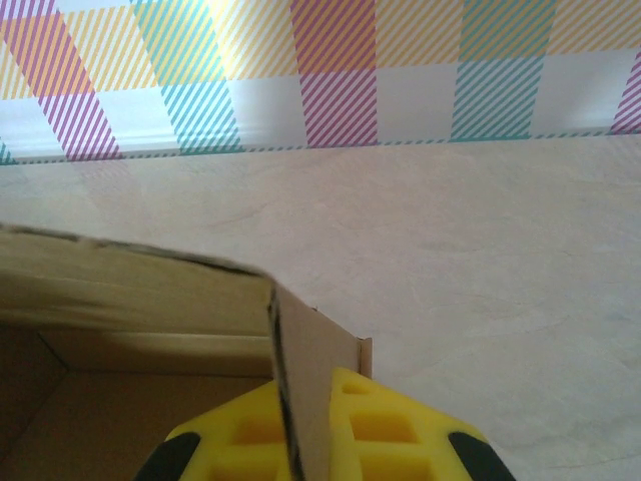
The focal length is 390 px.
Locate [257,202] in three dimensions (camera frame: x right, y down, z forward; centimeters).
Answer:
(-5.7, -3.9, 39.1)

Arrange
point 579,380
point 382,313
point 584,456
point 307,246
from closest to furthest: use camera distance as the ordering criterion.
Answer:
1. point 584,456
2. point 579,380
3. point 382,313
4. point 307,246

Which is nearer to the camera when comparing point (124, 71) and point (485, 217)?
point (485, 217)

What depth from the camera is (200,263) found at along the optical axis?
79 millimetres

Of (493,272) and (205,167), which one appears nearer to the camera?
(493,272)

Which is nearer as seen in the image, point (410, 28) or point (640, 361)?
point (640, 361)

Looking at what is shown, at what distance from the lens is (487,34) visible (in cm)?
40.2

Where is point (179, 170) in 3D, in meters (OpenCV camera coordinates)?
(-0.161, -0.084, 0.465)

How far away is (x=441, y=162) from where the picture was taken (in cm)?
41.2

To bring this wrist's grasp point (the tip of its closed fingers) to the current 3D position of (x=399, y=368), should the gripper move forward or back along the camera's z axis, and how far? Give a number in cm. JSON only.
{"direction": "forward", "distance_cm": 13.8}

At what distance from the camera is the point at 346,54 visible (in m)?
0.43

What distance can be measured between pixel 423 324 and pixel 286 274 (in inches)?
4.28

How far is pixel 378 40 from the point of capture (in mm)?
418

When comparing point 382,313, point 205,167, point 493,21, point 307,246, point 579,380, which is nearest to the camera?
point 579,380

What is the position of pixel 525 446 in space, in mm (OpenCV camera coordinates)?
(102, 99, 190)

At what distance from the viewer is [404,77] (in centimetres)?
43.8

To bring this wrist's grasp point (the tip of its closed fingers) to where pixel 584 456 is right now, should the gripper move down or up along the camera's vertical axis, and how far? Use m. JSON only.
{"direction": "down", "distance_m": 0.066}

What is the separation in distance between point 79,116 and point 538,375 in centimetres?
58.1

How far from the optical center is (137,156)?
542 millimetres

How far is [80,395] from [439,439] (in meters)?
0.25

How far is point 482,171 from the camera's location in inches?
15.37

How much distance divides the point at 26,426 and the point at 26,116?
464mm

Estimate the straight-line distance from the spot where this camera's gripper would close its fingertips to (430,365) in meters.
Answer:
0.16

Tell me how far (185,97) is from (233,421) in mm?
486

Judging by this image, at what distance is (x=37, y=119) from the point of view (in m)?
0.53

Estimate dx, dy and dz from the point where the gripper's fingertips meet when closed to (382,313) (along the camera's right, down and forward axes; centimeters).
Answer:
(4.3, 1.3, 17.2)

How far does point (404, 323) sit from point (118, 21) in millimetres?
449
